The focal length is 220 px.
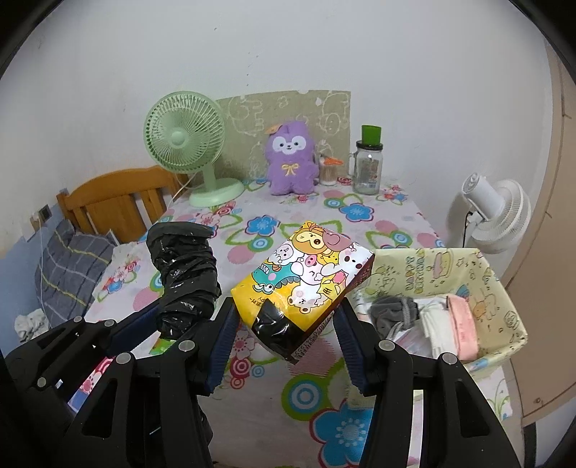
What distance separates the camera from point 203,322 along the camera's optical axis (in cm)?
11.8

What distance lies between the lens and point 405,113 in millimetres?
523

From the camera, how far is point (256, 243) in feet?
1.398

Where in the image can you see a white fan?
[493, 205]

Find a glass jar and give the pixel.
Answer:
(367, 169)

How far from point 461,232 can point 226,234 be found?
0.936 meters

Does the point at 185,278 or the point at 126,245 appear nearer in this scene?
the point at 185,278

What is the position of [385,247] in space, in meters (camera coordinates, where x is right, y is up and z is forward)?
(0.187, -0.001, 0.387)

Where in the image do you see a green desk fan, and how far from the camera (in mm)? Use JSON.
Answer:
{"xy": [187, 144], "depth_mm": 432}

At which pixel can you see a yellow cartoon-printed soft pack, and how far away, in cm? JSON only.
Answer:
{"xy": [306, 277], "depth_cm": 11.3}

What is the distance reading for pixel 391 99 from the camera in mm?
505

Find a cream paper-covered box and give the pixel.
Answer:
(479, 274)

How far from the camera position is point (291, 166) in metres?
0.550

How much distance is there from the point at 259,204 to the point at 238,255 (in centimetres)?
20.0

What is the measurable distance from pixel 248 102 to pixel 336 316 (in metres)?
0.664

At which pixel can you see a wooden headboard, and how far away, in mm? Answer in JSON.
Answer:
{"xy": [119, 202], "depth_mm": 753}

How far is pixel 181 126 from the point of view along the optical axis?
40.2 cm

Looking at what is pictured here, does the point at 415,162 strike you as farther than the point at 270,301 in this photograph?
Yes

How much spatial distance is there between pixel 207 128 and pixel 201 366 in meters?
0.489

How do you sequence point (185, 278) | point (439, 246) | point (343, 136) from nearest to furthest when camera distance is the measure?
point (185, 278) → point (439, 246) → point (343, 136)

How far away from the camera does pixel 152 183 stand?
69.4 centimetres

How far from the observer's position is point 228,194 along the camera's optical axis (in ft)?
1.959

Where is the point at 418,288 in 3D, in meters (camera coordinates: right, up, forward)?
(0.175, -0.055, 0.254)
